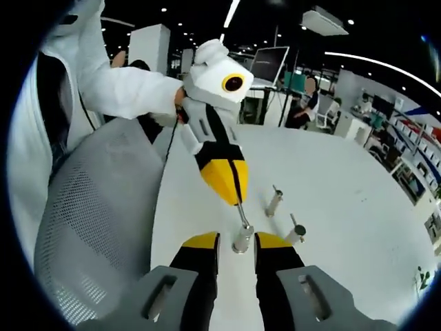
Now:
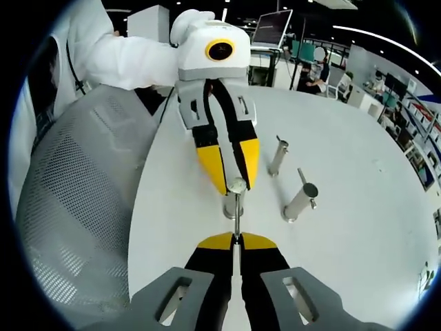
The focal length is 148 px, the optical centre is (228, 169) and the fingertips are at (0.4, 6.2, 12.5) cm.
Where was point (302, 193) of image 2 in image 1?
[293, 232]
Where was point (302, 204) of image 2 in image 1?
[293, 242]
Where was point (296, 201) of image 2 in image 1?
[289, 239]
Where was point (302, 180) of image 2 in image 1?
[294, 222]
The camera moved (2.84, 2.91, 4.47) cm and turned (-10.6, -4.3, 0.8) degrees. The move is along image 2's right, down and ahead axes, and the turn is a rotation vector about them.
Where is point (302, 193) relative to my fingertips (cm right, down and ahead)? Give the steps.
Match in image 1: (293, 232)
Lens distortion: too large to triangulate
Depth by eye ≈ 14.1 cm
Right of the camera ≈ 7.7 cm
Down from the camera ≈ 2.5 cm
From the fingertips = (right, down, depth) − fingertips = (7.7, 2.5, 14.1) − (0.4, 6.2, 12.5) = (7.3, -3.7, 1.6) cm
Between the fingers? no
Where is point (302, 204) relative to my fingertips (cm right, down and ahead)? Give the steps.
Match in image 1: (293, 242)
Lens distortion: too large to triangulate
Depth by eye ≈ 14.5 cm
Right of the camera ≈ 8.0 cm
Down from the camera ≈ 3.8 cm
From the fingertips = (right, down, depth) − fingertips = (8.0, 3.8, 14.5) − (0.4, 6.2, 12.5) = (7.6, -2.4, 2.0) cm
Between the fingers? no
